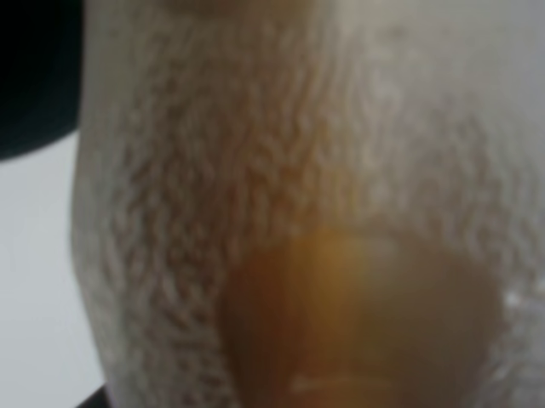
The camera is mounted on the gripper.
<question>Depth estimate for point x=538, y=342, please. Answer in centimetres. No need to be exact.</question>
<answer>About 9cm</answer>
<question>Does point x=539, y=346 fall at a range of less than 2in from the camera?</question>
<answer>No</answer>
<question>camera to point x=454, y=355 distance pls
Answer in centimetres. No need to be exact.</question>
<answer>About 10cm</answer>
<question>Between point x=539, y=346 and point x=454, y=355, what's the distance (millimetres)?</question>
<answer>About 17mm</answer>
